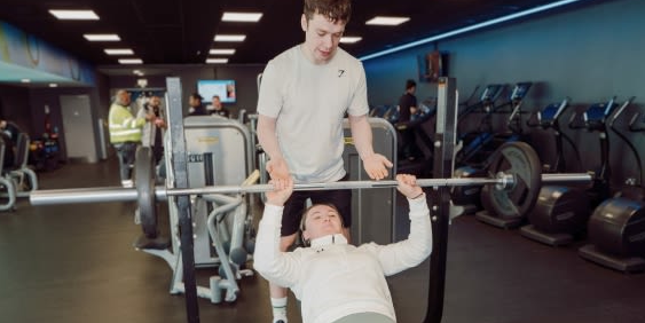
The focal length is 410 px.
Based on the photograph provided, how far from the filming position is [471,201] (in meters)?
4.55

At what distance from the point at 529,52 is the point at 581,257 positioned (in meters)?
3.35

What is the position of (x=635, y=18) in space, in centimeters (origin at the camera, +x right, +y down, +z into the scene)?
(321, -146, 414)

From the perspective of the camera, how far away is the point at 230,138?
2.87 metres

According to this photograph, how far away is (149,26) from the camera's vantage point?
582 centimetres

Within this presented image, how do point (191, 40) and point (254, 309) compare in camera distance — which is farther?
point (191, 40)

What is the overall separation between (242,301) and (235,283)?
126 mm

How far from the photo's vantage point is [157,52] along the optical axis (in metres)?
8.65

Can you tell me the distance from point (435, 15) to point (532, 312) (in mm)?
4311

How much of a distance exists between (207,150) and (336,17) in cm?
176

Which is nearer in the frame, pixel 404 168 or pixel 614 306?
pixel 614 306

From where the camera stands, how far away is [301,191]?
168 cm

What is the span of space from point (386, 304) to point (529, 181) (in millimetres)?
813

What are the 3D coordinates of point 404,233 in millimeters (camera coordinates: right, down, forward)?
(788, 683, 3874)

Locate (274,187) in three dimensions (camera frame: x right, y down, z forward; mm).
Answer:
(-153, 82, 1296)

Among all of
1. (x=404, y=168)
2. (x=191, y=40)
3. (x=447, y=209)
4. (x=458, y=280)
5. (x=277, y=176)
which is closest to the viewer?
(x=277, y=176)

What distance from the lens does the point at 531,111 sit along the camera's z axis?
5326 millimetres

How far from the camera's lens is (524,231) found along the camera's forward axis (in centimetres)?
364

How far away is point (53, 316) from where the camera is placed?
235 cm

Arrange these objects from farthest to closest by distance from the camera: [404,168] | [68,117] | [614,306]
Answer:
[68,117]
[404,168]
[614,306]

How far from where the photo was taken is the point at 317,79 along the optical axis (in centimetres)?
154

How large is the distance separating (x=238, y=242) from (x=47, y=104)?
9.80 meters
